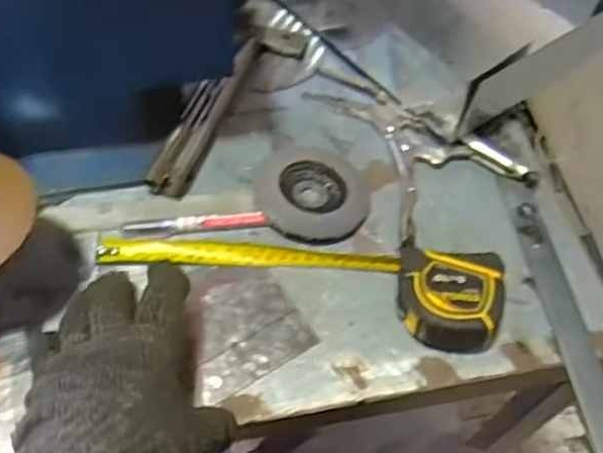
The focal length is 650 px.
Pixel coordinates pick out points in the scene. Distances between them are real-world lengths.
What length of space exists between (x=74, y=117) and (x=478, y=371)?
38.4 centimetres

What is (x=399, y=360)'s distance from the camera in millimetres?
464

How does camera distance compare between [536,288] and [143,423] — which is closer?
[143,423]

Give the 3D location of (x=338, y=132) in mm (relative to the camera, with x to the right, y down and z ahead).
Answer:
(33, -83, 576)

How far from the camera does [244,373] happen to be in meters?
0.45

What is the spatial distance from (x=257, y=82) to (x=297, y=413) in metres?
0.30

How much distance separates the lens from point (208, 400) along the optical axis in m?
0.44

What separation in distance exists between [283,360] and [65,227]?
7.86 inches

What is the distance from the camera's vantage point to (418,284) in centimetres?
45.8

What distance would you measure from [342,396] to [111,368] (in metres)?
0.17

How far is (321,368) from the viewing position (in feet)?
1.50

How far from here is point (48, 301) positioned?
0.47 metres

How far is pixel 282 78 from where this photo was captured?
1.972ft

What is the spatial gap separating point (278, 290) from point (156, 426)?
0.17 m

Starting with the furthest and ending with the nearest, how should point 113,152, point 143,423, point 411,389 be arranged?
point 113,152, point 411,389, point 143,423

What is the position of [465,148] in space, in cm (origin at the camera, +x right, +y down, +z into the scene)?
(13.8, -6.6, 55.3)

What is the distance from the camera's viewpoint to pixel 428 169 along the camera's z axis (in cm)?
55.8

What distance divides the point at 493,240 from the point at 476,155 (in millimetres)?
80

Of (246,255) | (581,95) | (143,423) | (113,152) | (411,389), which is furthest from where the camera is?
(581,95)

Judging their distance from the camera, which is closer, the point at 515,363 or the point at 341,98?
the point at 515,363

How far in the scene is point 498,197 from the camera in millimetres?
544

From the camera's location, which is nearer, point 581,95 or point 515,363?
point 515,363

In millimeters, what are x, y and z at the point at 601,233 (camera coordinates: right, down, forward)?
(523, 11, 1154)
